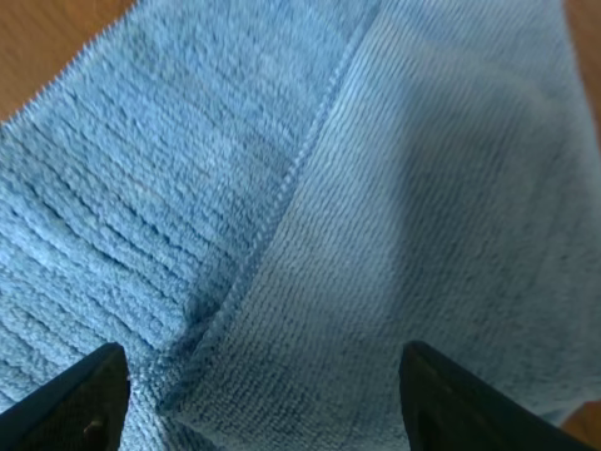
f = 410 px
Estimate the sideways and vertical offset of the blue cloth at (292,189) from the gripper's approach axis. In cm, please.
1.1 centimeters to the right and 2.5 centimeters up
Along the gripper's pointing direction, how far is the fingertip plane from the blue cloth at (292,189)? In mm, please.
approximately 56 millimeters
